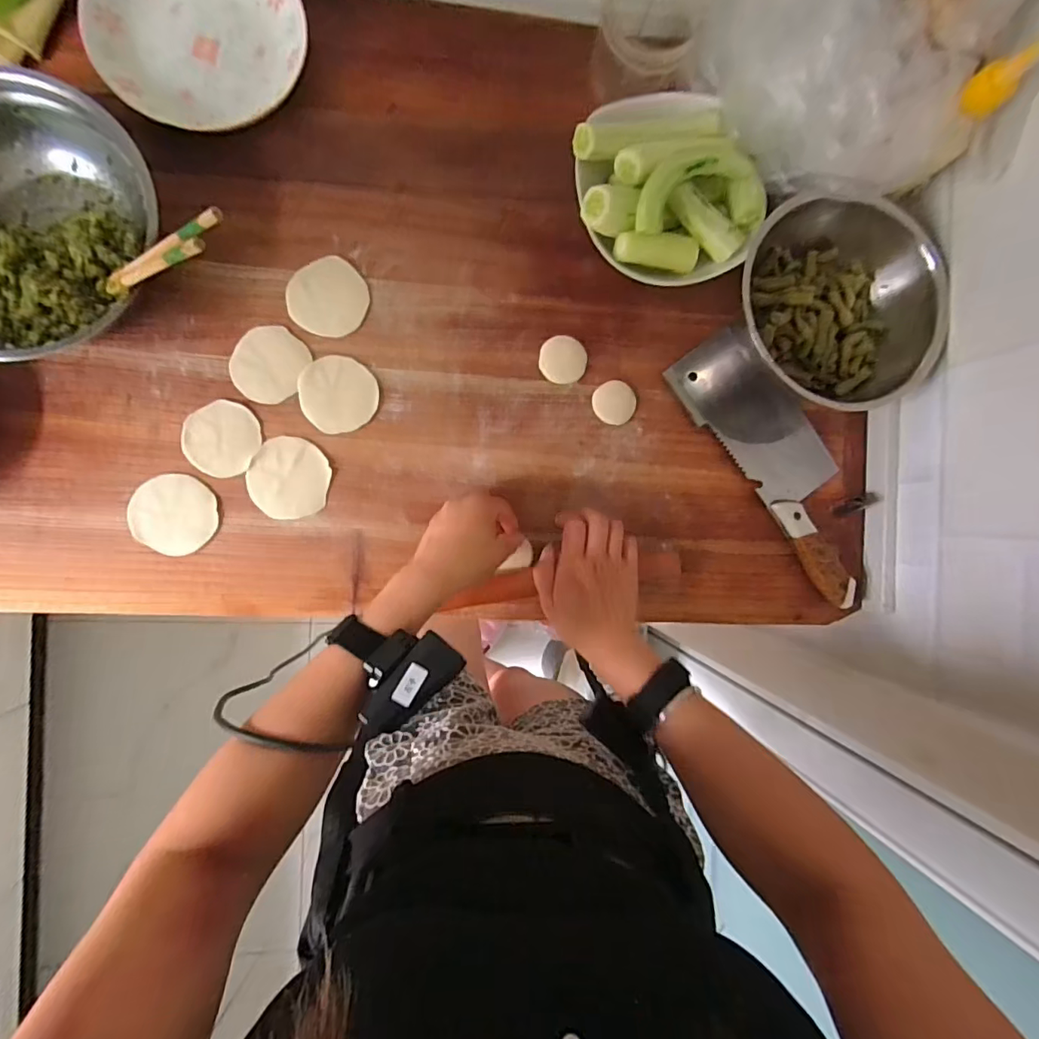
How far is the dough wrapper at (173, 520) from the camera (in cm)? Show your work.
Edges: (125, 516), (220, 516)
True size ~ 8.6 cm
Apparent size = 220 - 125 = 95 px
Focal length ~ 510 px
Depth = focal length * true size / apparent size = 510 * 8.6 / 95 = 46.2 cm
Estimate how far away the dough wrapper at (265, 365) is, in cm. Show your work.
Edges: (228, 361), (312, 361)
True size ~ 7.7 cm
Apparent size = 312 - 228 = 84 px
Depth = focal length * true size / apparent size = 510 * 7.7 / 84 = 46.8 cm
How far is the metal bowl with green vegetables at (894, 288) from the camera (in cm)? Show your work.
Edges: (845, 194), (845, 411)
True size ~ 21.0 cm
Apparent size = 411 - 194 = 217 px
Depth = focal length * true size / apparent size = 510 * 21.0 / 217 = 49.4 cm
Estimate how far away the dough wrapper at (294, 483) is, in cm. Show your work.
Edges: (245, 477), (332, 477)
True size ~ 8.2 cm
Apparent size = 332 - 245 = 87 px
Depth = focal length * true size / apparent size = 510 * 8.2 / 87 = 48.1 cm
